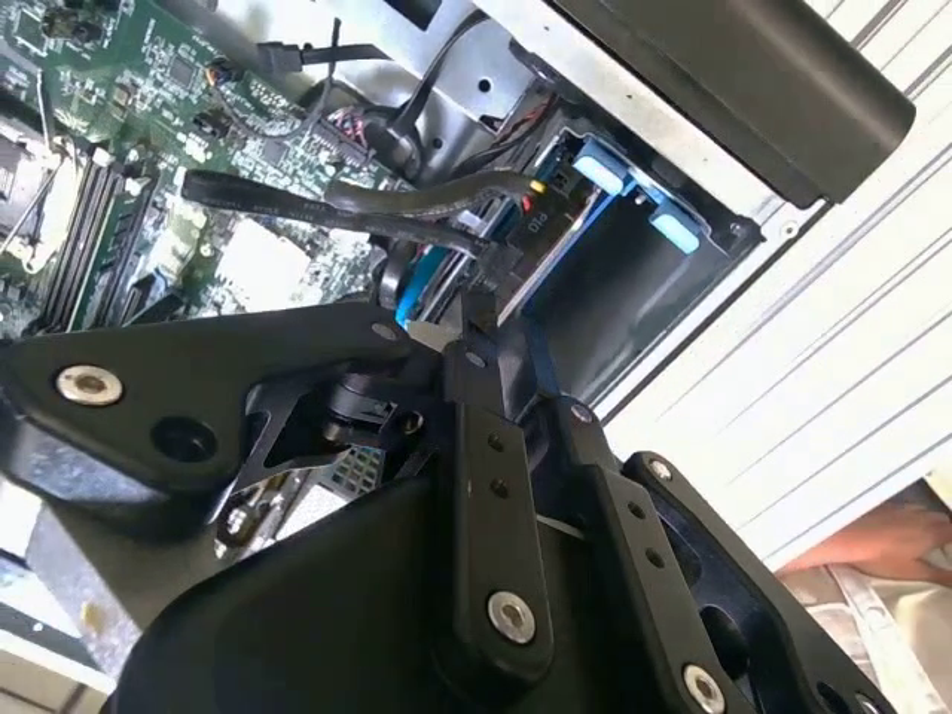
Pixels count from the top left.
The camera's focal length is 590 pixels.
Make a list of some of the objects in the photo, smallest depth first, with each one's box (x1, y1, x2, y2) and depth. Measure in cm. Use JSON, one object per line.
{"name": "open metal computer chassis", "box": [3, 0, 890, 711], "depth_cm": 6.2}
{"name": "black cable", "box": [390, 10, 488, 135], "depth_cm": 24.0}
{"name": "black cable", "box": [257, 42, 391, 74], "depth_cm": 27.0}
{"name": "black cable", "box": [210, 19, 341, 141], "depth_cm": 30.6}
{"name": "green circuit board", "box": [0, 0, 396, 314], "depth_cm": 31.6}

